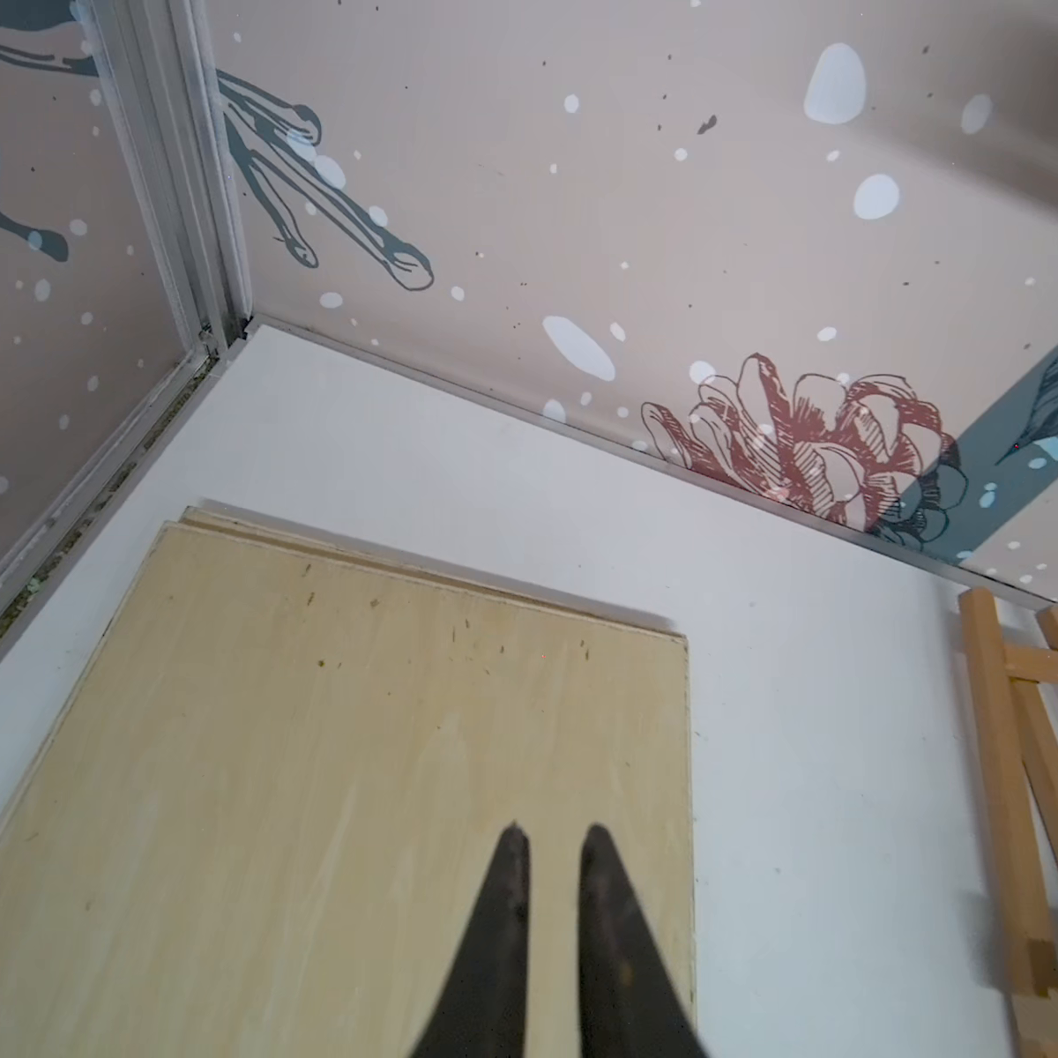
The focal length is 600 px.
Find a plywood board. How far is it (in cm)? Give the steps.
Location: (346, 779)
Edges: (23, 782), (690, 782)
Apparent size = 690 - 23 = 667 px
True size ≈ 30.5 cm
Depth = focal length · true size / apparent size = 600 · 30.5 / 667 = 27.4 cm
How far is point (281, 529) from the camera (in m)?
0.359
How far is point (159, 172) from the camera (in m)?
0.362
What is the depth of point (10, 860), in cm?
23.6
